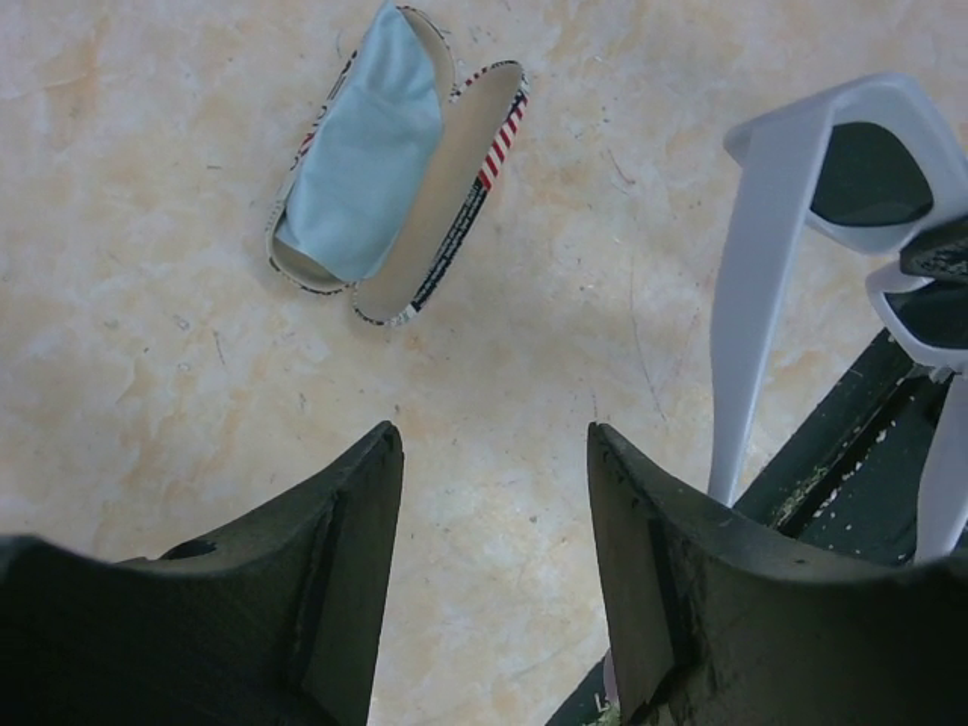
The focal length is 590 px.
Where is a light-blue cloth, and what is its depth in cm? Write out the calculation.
Position in the image: (378, 136)
Opposite edges: (321, 264), (421, 42)
Size in the image = √((421 - 321)² + (264 - 42)²) = 243 px
Real size ≈ 12.9 cm
Depth = focal length × real size / size in the image = 590 × 12.9 / 243 = 31.3 cm
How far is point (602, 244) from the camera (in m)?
0.356
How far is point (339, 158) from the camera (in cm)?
29.9
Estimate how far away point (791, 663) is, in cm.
5.3
